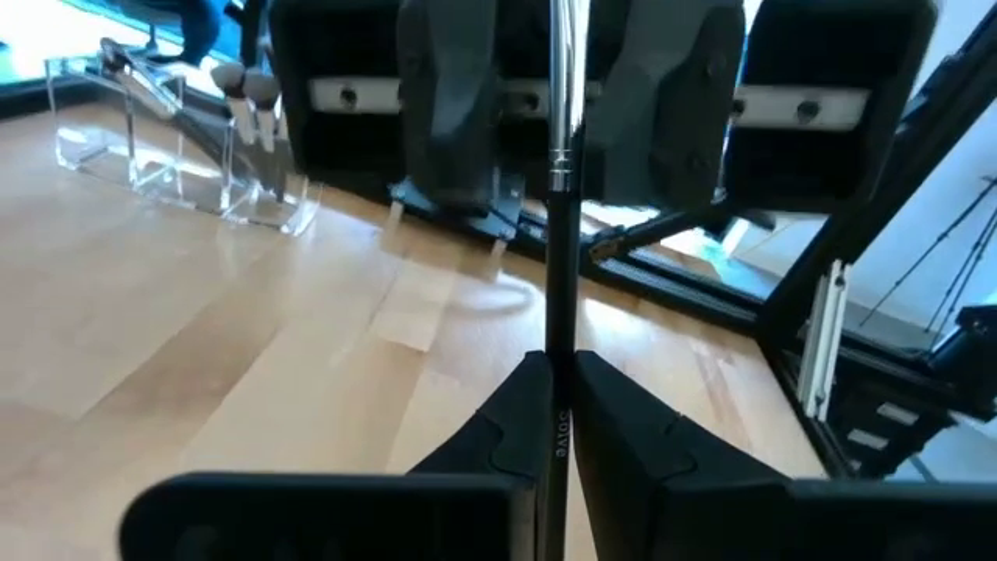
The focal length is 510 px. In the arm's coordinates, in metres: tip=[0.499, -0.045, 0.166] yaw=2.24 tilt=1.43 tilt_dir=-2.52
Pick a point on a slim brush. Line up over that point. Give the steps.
Slim brush: at (556, 234)
Where the gripper would land: (549, 373)
Offset right in the picture ≈ -0.011 m
Offset up in the picture ≈ 0.002 m
Picture right, in the arm's axes = (cos(yaw), sin(yaw)) = (cos(2.24), sin(2.24)) = (-0.620, 0.784)
Picture up, in the arm's axes = (-sin(yaw), cos(yaw)) = (-0.784, -0.620)
Move = offset right × picture right + offset up × picture up = -0.011 × (-0.620, 0.784) + 0.002 × (-0.784, -0.620) = (0.005, -0.010) m
Target = tip + move = (0.499, -0.045) + (0.005, -0.010) = (0.504, -0.055) m
Length of the move = √(0.005² + (-0.010)²) = 0.011 m
Lined up already (within 0.02 m)? 0.011 < 0.02, so yes
